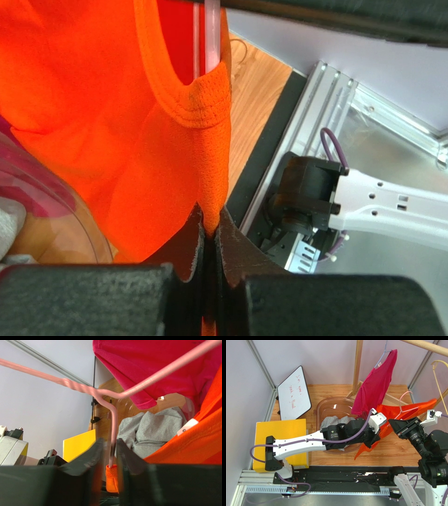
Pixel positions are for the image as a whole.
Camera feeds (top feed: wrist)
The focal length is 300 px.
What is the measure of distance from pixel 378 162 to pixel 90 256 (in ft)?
1.662

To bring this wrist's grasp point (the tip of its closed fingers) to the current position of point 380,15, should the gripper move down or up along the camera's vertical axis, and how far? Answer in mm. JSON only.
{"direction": "up", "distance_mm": 53}

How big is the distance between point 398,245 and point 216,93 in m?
0.534

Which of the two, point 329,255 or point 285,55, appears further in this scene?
point 285,55

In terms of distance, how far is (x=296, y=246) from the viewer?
0.474 metres

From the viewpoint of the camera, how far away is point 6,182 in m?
0.383

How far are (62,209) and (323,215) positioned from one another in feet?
1.105

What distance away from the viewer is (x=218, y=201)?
0.113 meters

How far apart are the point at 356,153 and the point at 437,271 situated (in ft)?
0.776

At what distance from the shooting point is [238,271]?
71 millimetres

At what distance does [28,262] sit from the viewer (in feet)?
1.092

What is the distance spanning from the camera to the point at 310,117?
1.815 feet

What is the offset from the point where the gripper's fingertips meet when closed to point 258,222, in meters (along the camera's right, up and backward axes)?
(0.059, -0.062, -0.313)

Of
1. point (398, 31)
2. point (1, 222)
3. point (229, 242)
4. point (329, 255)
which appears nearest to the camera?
point (398, 31)

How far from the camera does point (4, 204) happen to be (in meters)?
0.356

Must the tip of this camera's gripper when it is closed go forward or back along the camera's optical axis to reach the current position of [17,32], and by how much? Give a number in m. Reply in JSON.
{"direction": "forward", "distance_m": 0.143}

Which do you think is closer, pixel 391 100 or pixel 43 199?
pixel 43 199

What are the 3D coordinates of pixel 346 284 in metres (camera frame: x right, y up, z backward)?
(0.013, -0.013, -0.033)

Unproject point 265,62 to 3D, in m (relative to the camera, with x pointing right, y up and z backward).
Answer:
(0.077, 0.196, -0.567)

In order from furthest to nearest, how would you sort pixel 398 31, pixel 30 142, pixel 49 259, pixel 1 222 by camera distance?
pixel 49 259, pixel 1 222, pixel 30 142, pixel 398 31

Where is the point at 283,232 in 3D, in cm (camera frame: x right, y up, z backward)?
(9.0, -9.7, -46.1)

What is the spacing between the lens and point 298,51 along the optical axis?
0.584 metres

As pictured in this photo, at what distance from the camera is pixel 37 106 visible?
30.4 cm

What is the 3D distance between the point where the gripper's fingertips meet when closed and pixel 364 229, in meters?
0.244

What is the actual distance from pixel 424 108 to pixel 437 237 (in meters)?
0.379

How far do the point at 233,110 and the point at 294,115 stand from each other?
11.5 centimetres
